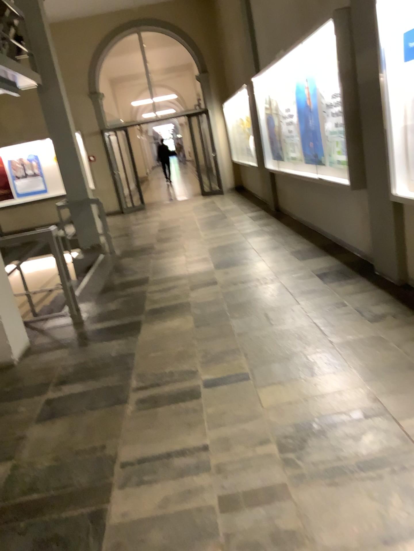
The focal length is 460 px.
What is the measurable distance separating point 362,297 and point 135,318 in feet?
6.52

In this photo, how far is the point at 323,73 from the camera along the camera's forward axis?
448 centimetres

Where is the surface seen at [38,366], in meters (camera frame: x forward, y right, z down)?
(3.57, -1.31, 0.72)

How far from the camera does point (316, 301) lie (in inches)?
150

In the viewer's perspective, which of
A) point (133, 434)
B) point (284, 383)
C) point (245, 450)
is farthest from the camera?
point (284, 383)

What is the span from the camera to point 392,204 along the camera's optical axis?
353 cm

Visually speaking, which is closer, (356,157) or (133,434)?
(133,434)

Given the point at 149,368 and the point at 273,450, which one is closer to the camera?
the point at 273,450

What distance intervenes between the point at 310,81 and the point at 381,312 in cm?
271

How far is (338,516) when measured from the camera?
1707mm

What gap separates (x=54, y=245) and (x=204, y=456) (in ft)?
9.97

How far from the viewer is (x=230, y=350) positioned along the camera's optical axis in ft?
10.6

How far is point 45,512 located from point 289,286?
2.84m

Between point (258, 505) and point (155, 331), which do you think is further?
point (155, 331)

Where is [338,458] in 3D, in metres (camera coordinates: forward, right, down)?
(2.00, 0.57, 0.80)

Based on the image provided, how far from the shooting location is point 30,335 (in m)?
4.20

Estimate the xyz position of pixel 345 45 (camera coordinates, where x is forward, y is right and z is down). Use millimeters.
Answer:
(3812, 1137, -1898)

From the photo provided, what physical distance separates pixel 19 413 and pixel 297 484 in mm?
1873

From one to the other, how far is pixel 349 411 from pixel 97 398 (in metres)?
1.54

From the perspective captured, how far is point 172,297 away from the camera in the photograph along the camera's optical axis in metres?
4.60

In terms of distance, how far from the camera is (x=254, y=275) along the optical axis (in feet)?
15.6

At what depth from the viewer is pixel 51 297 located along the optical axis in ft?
16.0

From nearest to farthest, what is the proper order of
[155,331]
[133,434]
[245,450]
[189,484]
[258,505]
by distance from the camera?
[258,505]
[189,484]
[245,450]
[133,434]
[155,331]
